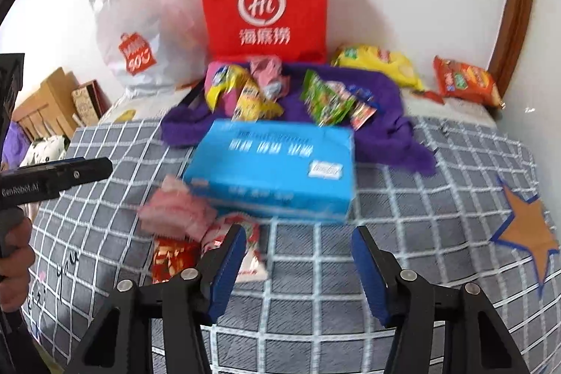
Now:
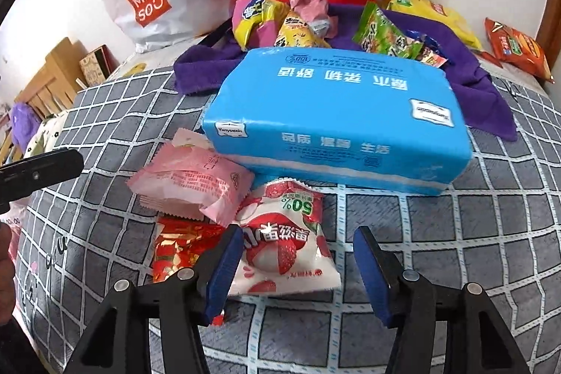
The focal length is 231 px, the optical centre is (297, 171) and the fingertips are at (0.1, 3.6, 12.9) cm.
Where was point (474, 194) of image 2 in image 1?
[377, 222]
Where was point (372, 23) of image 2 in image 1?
[311, 87]
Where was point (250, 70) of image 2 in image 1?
[212, 141]
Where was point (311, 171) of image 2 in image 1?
[254, 208]
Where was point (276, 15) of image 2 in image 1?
[238, 83]
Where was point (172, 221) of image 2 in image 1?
[164, 239]
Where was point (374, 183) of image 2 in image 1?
[294, 216]
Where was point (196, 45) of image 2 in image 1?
[177, 106]
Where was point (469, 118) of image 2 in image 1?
[386, 161]
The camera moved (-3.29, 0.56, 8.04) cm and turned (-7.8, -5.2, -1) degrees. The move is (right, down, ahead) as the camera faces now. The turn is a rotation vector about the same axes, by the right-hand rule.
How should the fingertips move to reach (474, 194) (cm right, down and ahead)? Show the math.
Match in image 1: (377, 222)
Lens distortion: too large to triangulate
Depth by eye: about 13.8 cm
Right of the camera: about 13.5 cm
Down from the camera: about 1.8 cm
Offset = (right, down, depth) - fingertips = (13.5, 1.8, 13.8) - (0.1, 3.6, 12.9) = (13.4, -1.8, 0.9) cm
Would closing now pinch that exact spot? no
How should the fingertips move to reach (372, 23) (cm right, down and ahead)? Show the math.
Match in image 1: (311, 87)
Lens distortion: too large to triangulate
Depth by eye: about 20.0 cm
Right of the camera: about 8.0 cm
Down from the camera: about -15.9 cm
Offset = (right, down, depth) - fingertips = (8.0, -15.9, 20.0) - (0.1, 3.6, 12.9) = (7.9, -19.5, 7.1) cm
Would closing now pinch that exact spot? no
